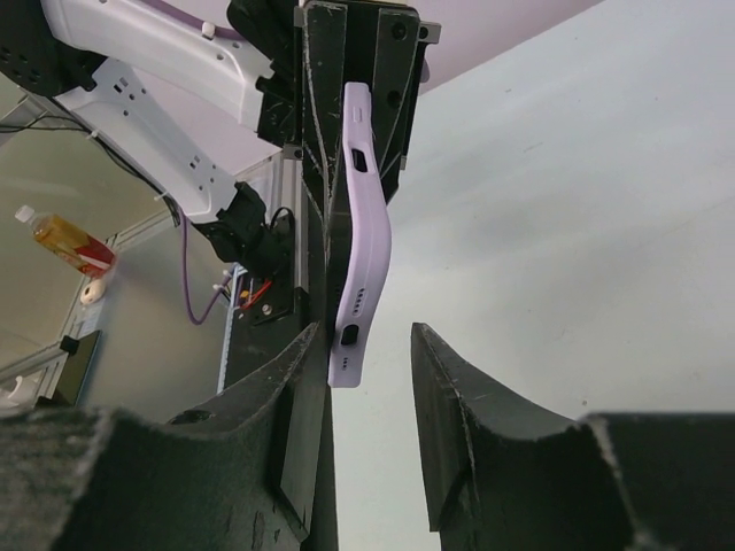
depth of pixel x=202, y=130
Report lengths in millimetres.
approx. 833 millimetres
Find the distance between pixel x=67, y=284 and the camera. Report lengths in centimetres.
approx. 104.3 centimetres
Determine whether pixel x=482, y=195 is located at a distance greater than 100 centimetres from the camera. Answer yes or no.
no
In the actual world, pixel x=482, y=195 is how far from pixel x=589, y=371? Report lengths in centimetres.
approx. 26.9 centimetres
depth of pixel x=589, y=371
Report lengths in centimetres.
approx. 39.7 centimetres
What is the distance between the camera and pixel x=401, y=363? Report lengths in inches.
approx. 19.5 inches
